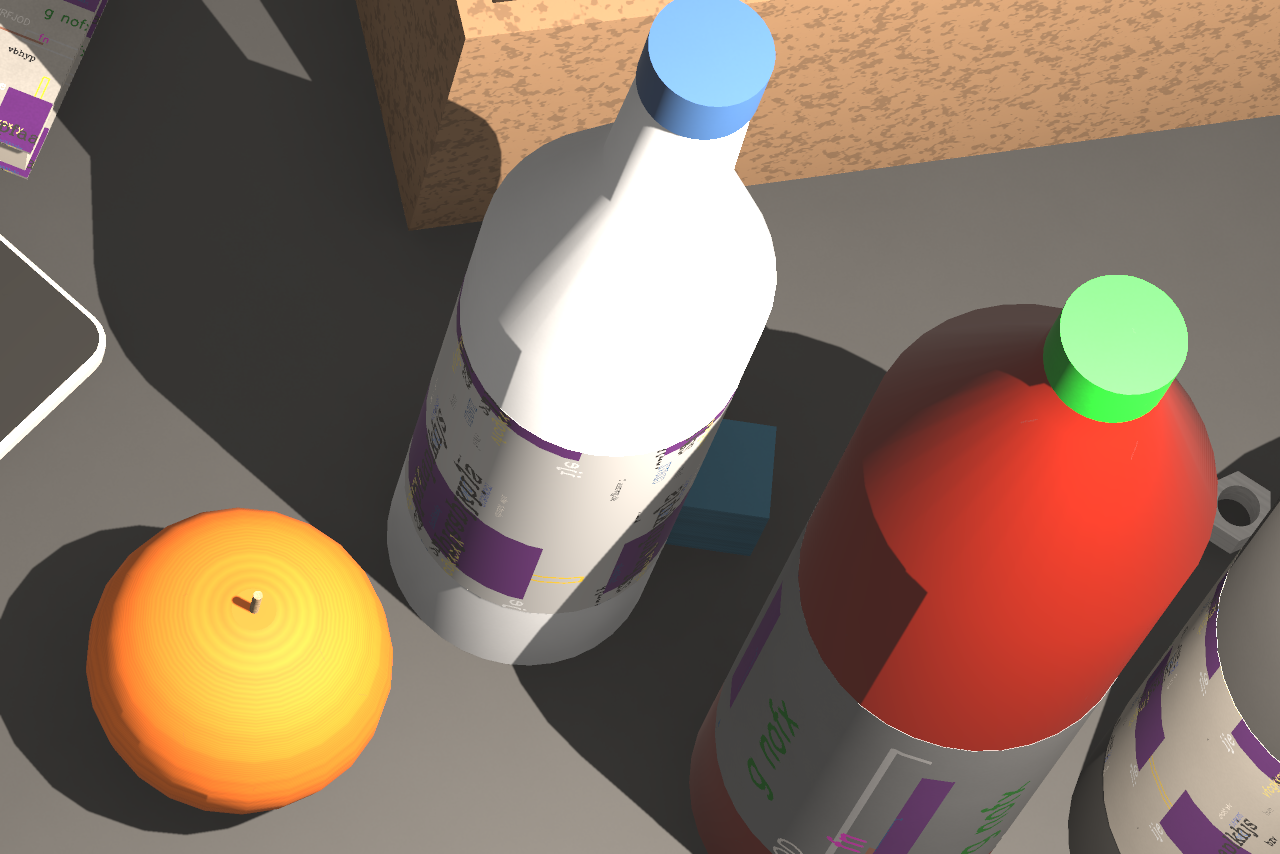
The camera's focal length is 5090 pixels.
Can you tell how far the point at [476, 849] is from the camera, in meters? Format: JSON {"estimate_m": 1.41}
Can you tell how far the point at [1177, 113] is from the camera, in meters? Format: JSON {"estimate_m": 1.53}
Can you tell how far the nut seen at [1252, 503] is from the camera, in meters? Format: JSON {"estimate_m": 1.49}
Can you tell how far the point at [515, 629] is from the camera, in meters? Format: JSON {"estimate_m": 1.41}
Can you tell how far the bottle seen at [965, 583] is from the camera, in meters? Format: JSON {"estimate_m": 1.20}
